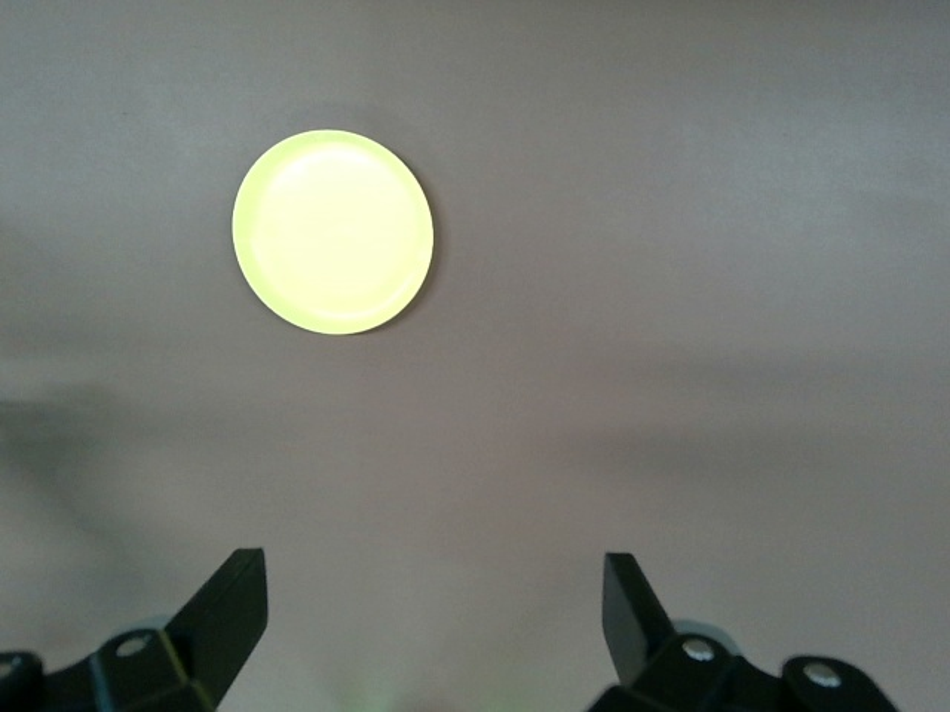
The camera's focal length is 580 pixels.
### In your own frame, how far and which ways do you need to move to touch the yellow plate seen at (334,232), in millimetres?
Left 121 mm / up 134 mm / forward 396 mm.

